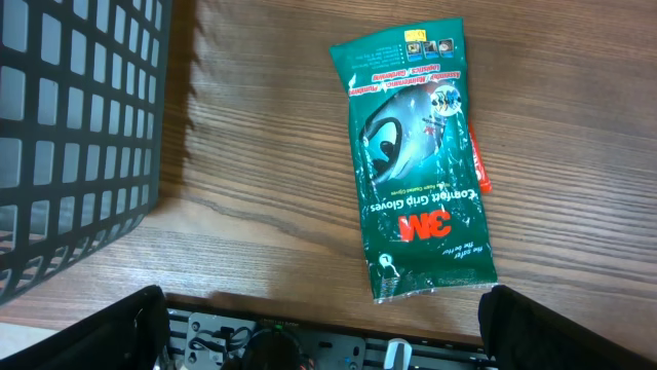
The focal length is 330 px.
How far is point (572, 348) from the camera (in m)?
0.064
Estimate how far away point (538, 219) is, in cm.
38.3
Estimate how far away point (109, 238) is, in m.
0.282
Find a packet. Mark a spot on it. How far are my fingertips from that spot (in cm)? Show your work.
Where the fingertips would meet: pixel (326, 303), depth ~ 9.5 cm
Packet: pixel (400, 66), depth ~ 34.0 cm
Forward = object depth - fingertip depth = 34.0 - 9.5 = 24.5 cm
Right of the fingertips ~ 7.4 cm
Down from the fingertips ~ -15.5 cm
Total distance = sqrt(forward**2 + right**2 + down**2) = sqrt(24.5**2 + 7.4**2 + (-15.5)**2) = 29.9 cm
